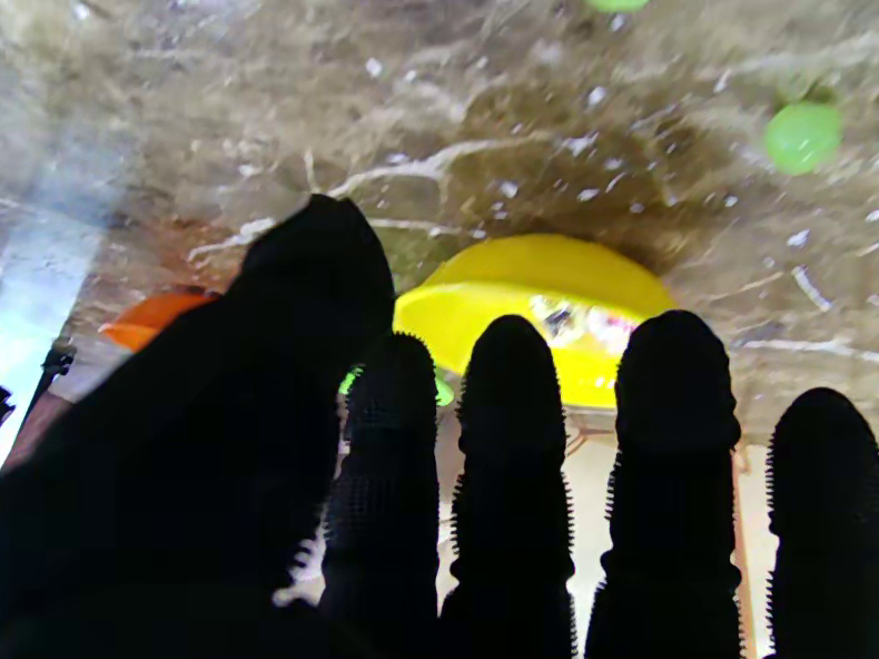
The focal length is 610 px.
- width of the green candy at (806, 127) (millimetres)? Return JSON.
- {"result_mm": 20}
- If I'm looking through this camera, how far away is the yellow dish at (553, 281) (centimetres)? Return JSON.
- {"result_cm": 23.3}
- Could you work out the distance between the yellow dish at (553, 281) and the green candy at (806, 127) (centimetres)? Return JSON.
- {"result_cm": 9.6}
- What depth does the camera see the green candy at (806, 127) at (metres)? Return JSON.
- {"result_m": 0.164}
